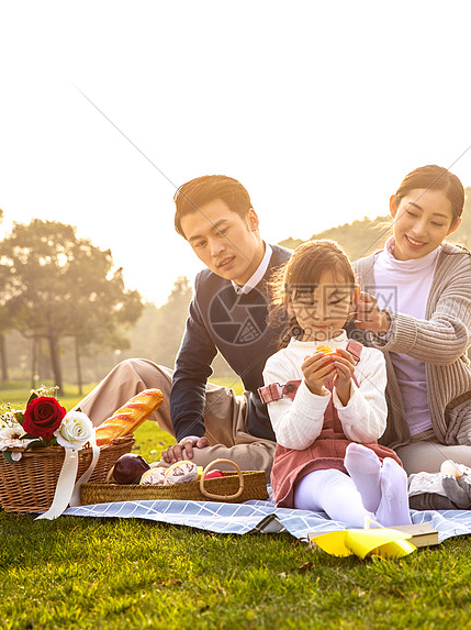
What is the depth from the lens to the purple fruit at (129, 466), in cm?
380.9
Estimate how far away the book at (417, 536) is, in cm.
257.2
